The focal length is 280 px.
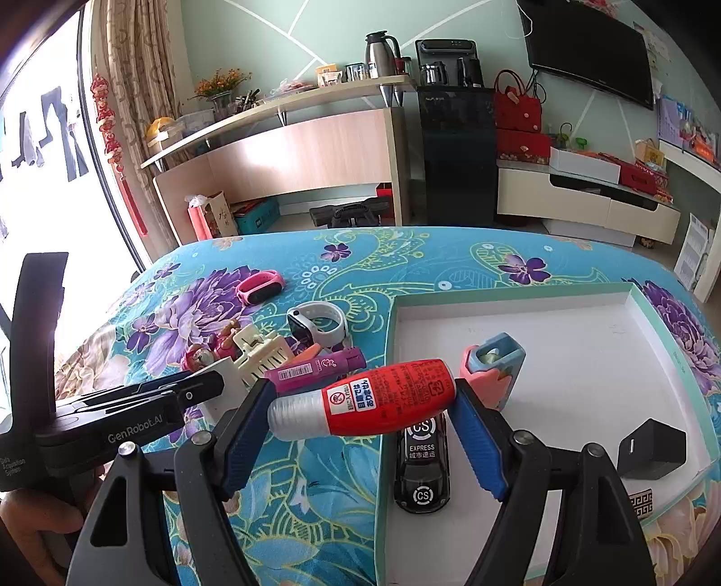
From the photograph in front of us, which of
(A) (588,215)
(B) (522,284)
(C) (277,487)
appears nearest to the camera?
(C) (277,487)

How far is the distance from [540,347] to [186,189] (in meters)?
1.71

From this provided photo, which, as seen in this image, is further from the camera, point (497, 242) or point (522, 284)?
point (497, 242)

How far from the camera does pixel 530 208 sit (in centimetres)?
104.6

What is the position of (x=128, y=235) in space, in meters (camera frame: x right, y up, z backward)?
(-1.336, 0.430, -1.141)

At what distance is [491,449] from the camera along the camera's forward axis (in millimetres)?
69

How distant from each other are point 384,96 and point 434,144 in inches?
13.16

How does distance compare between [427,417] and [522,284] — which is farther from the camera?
[522,284]

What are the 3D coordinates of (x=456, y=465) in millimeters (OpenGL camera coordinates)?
(63, -101, -151)

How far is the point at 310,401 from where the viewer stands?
10.0cm

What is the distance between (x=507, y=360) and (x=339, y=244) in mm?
302

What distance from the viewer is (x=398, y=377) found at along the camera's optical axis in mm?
104

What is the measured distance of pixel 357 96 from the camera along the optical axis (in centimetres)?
107.4

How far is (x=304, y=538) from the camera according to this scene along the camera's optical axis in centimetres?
12.6

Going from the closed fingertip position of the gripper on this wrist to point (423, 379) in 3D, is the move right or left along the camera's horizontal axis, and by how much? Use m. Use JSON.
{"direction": "right", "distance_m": 0.024}

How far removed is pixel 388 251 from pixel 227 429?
30.7 centimetres

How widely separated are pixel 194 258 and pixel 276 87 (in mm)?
1394

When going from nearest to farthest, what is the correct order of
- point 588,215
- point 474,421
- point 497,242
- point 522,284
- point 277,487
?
point 474,421, point 277,487, point 522,284, point 497,242, point 588,215

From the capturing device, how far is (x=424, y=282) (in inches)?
11.71

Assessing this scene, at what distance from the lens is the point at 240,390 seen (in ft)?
0.64

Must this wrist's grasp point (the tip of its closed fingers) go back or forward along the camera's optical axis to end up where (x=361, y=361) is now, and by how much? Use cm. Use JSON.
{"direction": "forward", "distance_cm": 8.2}

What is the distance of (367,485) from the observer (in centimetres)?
15.4

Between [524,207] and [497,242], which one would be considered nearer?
[497,242]

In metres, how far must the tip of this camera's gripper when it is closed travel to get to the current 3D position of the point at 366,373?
0.02

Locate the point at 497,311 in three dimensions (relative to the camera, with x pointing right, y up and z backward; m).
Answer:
(0.132, -0.001, -0.241)

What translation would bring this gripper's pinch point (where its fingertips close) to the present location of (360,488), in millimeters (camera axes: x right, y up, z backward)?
(0, -79, -24)

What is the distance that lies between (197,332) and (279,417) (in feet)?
0.86
